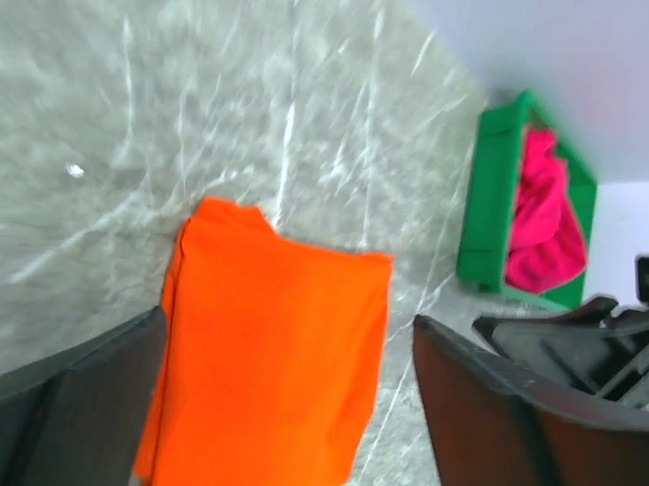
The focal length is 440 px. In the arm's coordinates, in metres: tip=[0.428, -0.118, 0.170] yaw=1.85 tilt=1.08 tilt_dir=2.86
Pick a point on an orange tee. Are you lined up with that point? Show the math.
Orange tee: at (265, 400)
Spot straight below the gripper: (113, 291)
Gap right in the picture: about 0.100 m
Gap up in the picture: about -0.083 m
Picture right, in the arm's axes = (cos(yaw), sin(yaw)) = (cos(1.85), sin(1.85)) = (-0.276, 0.961)
Picture up, in the arm's axes = (-sin(yaw), cos(yaw)) = (-0.961, -0.276)
Move = gap right * picture right + gap up * picture up = 0.100 * (-0.276, 0.961) + (-0.083) * (-0.961, -0.276) = (0.052, 0.119) m
Target = tip + move = (0.428, -0.118) + (0.052, 0.119) = (0.480, 0.001) m
Distance to move = sqrt(0.052^2 + 0.119^2) = 0.130 m
Lined up (within 0.02 m)? 0.130 >= 0.02, so no
